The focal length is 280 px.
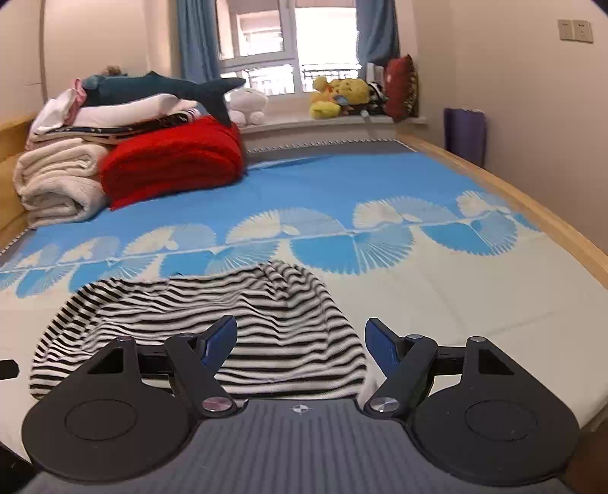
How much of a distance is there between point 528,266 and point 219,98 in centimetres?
117.5

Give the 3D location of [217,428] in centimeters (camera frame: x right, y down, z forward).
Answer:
(-1.7, 3.5, 4.8)

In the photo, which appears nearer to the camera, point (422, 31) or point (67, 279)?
point (67, 279)

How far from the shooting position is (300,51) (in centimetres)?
185.9

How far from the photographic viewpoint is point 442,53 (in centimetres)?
115.5

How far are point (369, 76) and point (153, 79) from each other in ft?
4.461

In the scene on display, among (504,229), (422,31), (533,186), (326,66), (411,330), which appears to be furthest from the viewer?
(326,66)

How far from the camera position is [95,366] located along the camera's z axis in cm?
6.4

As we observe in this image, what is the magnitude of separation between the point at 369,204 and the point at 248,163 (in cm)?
68.0

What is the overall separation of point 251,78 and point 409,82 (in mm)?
1326

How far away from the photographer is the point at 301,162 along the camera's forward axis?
1133 mm

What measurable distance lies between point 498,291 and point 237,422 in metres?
0.492

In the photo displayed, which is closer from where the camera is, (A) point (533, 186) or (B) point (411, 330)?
(B) point (411, 330)

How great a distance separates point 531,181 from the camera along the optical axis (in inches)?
35.59

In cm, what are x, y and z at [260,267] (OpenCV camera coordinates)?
(-6.4, 1.9, 44.3)

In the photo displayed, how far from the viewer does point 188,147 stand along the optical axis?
2.914 ft

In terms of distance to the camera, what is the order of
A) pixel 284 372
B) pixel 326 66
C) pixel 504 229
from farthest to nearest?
1. pixel 326 66
2. pixel 504 229
3. pixel 284 372

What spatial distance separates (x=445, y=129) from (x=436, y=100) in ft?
0.845

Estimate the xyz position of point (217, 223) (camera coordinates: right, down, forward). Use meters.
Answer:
(-0.224, -0.085, 0.727)

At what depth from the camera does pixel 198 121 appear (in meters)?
1.006

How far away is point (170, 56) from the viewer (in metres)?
1.399

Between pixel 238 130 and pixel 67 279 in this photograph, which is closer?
pixel 67 279

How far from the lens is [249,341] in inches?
12.64
